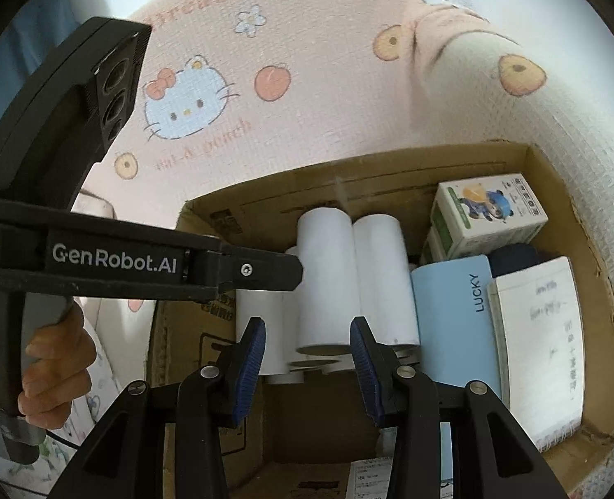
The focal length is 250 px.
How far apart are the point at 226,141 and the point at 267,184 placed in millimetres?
298

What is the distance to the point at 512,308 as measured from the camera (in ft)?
0.34

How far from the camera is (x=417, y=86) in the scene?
30.0cm

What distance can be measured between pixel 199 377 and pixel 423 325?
127 mm

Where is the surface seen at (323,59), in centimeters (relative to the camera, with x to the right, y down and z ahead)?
(2.6, -29.0, 30.5)

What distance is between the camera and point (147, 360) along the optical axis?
125 mm

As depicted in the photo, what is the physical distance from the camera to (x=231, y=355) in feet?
0.28

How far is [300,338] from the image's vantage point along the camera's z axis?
0.15m

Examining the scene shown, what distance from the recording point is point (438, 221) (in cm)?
16.6

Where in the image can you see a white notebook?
(540, 341)

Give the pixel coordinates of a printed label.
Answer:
(367, 490)

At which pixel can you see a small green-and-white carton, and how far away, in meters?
[490,214], 0.132 meters

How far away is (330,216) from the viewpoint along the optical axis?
6.87 inches

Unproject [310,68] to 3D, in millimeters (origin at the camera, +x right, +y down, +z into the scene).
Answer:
(7, -279, 317)

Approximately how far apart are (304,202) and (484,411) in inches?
6.29

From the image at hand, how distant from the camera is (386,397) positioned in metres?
0.07

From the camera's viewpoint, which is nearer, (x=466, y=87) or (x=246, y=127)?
(x=466, y=87)

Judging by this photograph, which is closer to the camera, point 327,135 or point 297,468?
point 297,468

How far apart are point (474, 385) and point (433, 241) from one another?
5.39 inches

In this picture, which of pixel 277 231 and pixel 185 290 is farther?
pixel 277 231

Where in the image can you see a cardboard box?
(552, 177)
